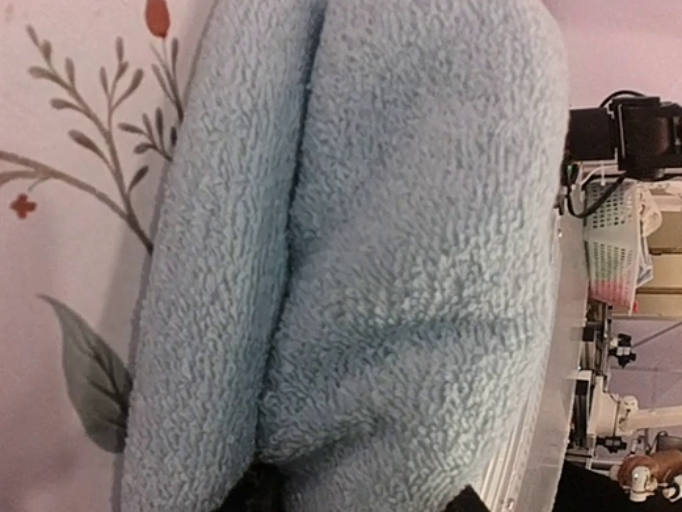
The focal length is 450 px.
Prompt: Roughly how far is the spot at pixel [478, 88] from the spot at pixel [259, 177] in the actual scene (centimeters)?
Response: Around 4.3 centimeters.

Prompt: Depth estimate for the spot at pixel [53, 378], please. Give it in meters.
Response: About 0.063 meters.

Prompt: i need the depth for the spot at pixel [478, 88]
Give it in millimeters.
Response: Looks like 75 millimeters.

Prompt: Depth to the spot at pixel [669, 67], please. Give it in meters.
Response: Around 0.533 meters.

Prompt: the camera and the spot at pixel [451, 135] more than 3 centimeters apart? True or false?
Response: true

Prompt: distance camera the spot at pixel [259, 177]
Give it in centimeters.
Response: Looks like 7.9 centimeters.

